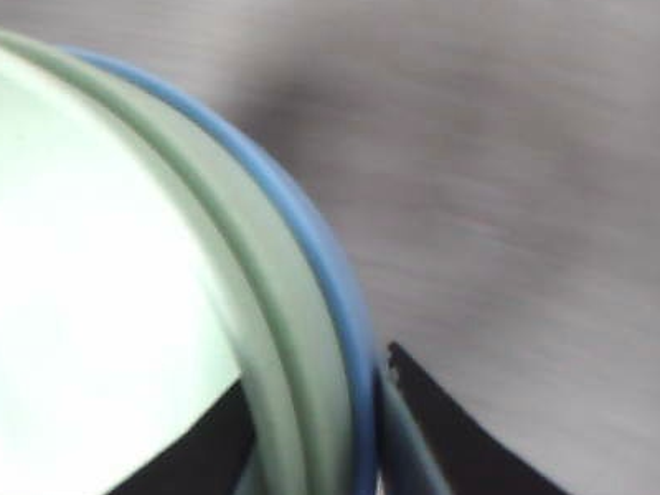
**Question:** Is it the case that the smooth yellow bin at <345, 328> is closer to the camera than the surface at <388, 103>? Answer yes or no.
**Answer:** This image doesn't seem to have a smooth yellow bin in it.

**Question:** From the camera, how far is the surface at <154, 91> in cm?
**Answer:** 14.6 cm or so.

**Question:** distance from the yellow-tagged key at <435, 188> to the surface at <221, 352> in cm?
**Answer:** I can't answer that: there isn't a yellow-tagged key in the photo.

**Question:** Tell me the distance between the surface at <368, 339> and the top green bowl at <7, 309>. (in cm)
**Answer:** 10.2 cm or so.

